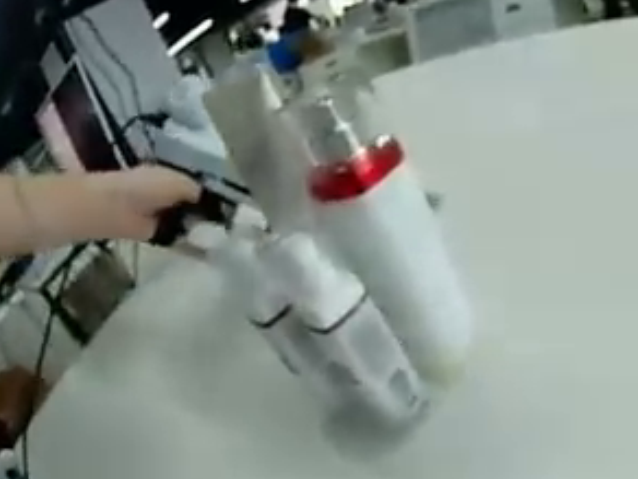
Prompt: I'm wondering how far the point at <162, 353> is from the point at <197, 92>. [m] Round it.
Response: They're about 0.26 m apart.

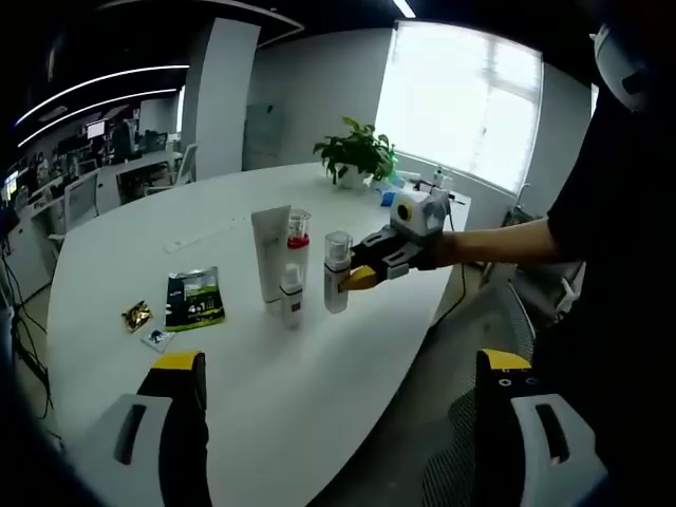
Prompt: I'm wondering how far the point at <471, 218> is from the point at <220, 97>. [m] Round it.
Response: They're about 3.38 m apart.

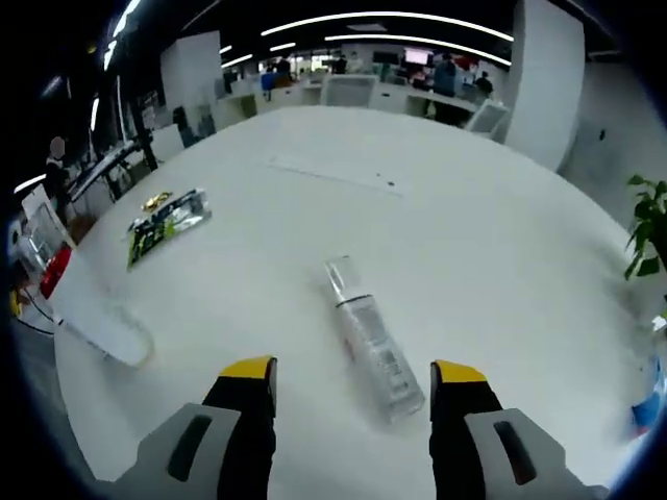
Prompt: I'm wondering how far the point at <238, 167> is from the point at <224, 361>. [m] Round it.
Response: They're about 0.36 m apart.

